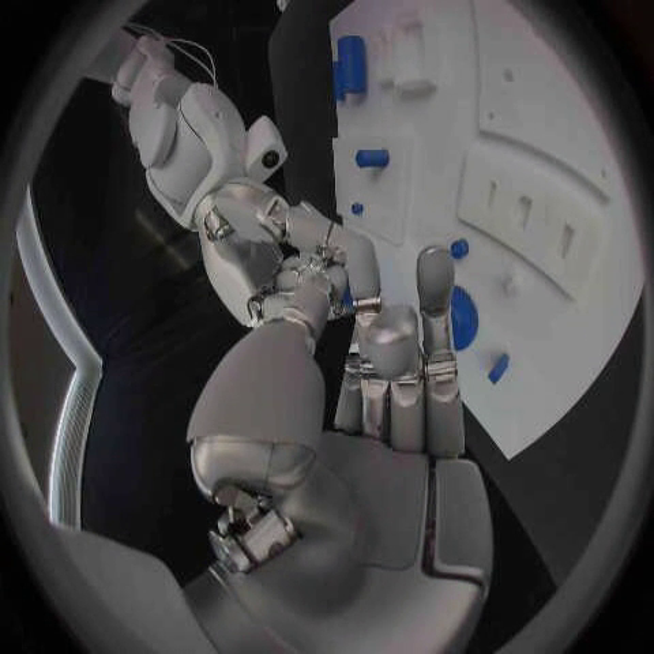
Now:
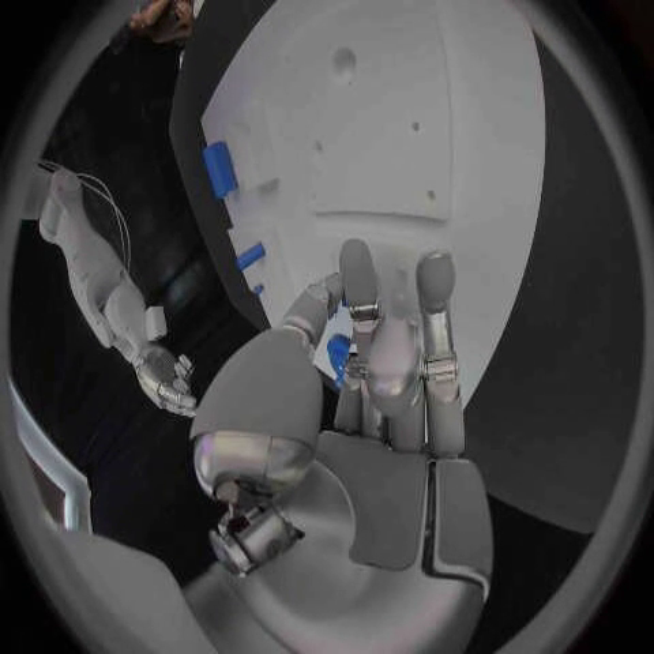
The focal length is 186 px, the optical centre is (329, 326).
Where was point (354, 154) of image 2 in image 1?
[539, 102]
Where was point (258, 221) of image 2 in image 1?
[388, 127]
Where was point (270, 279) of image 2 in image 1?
[380, 198]
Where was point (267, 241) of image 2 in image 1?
[394, 152]
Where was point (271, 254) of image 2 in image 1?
[394, 168]
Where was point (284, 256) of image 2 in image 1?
[414, 173]
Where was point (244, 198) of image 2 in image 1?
[374, 101]
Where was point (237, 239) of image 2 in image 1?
[347, 145]
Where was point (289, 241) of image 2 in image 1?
[429, 157]
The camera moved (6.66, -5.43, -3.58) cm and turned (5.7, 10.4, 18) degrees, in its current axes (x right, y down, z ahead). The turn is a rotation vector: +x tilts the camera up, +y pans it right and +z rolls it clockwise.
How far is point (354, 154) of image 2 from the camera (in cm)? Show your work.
Same point in image 1: (539, 102)
Lens distortion: too large to triangulate
Depth: about 10.0 cm
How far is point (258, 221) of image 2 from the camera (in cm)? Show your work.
Same point in image 1: (388, 127)
Lens distortion: too large to triangulate
Depth: about 19.8 cm
